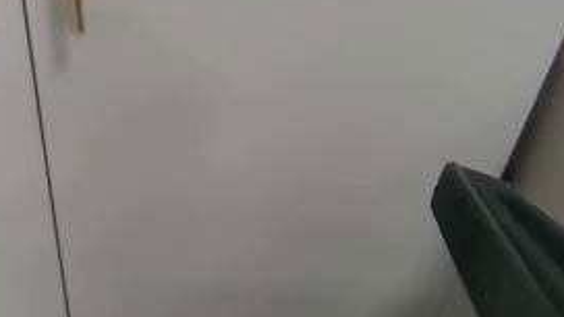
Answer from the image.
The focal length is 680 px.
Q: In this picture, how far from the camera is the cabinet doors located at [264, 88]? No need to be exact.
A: 56 cm
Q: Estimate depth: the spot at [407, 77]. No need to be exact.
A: 58 cm
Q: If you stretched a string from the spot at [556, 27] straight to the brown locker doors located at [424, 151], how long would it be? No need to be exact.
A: not in frame
